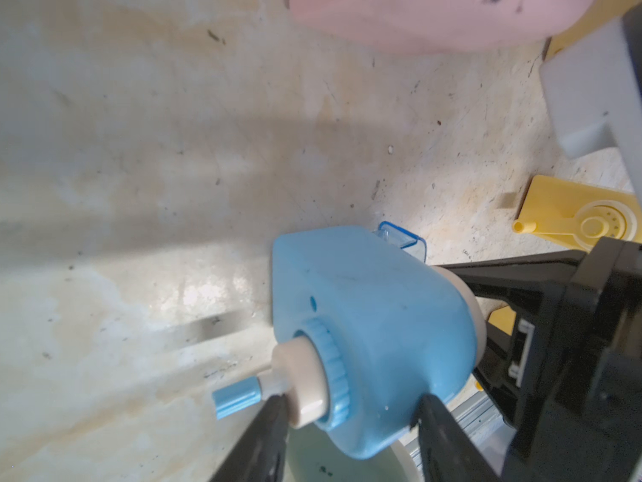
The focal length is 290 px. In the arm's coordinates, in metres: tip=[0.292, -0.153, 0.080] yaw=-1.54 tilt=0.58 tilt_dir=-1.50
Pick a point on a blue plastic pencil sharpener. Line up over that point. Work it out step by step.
Blue plastic pencil sharpener: at (367, 325)
Where the gripper would land: (340, 397)
Error right in the picture ≈ 0.011 m
Error up in the picture ≈ 0.024 m
Picture right, in the arm's axes = (cos(yaw), sin(yaw)) = (cos(-1.54), sin(-1.54)) = (0.031, -1.000)
Picture up, in the arm's axes = (-sin(yaw), cos(yaw)) = (1.000, 0.031)
Move = error right * picture right + error up * picture up = 0.011 * (0.031, -1.000) + 0.024 * (1.000, 0.031) = (0.024, -0.010) m
Goal = tip + move = (0.292, -0.153) + (0.024, -0.010) = (0.316, -0.163) m
Distance to move = sqrt(0.024^2 + (-0.010)^2) = 0.026 m
Lined up to begin with (within 0.02 m)? 0.026 >= 0.02, so no
